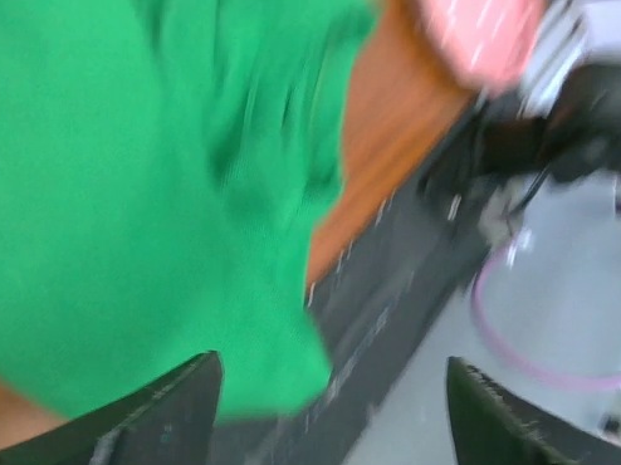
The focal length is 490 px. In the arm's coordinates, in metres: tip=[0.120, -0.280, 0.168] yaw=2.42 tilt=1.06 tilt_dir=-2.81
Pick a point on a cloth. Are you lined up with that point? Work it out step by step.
Cloth: at (145, 123)
Where the gripper would land if it went straight down: (182, 338)
Offset right in the picture ~ -0.019 m
Offset up in the picture ~ 0.096 m
Picture right, in the arm's axes = (cos(yaw), sin(yaw)) = (cos(2.42), sin(2.42)) = (-0.751, 0.661)
Picture up, in the arm's axes = (-sin(yaw), cos(yaw)) = (-0.661, -0.751)
Move = offset right * picture right + offset up * picture up = -0.019 * (-0.751, 0.661) + 0.096 * (-0.661, -0.751) = (-0.049, -0.085) m
Target = tip + move = (0.120, -0.280) + (-0.049, -0.085) = (0.071, -0.365) m
Distance to move = sqrt((-0.049)**2 + (-0.085)**2) = 0.098 m
Lined up (within 0.02 m)? 0.098 >= 0.02, so no
